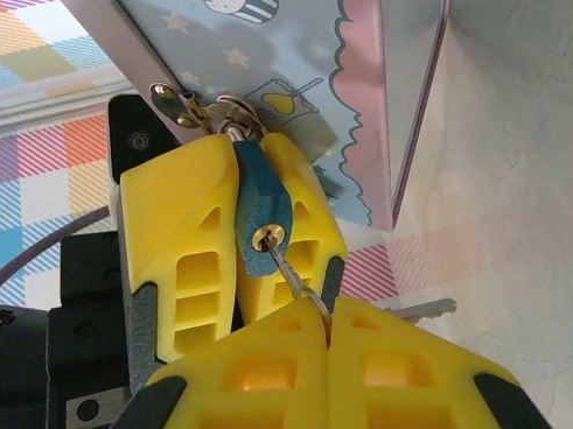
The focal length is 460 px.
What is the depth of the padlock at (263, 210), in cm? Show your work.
Physical size ≈ 3.0 cm
Edge pixels: (262, 148), (265, 276)
Size in pixels = √((265 − 262)² + (276 − 148)²) = 128 px
Depth = focal length × physical size ÷ size in pixels = 460 × 3.0 ÷ 128 = 10.8 cm
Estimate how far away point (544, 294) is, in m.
0.21
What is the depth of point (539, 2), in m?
0.16
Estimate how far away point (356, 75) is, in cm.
9.8
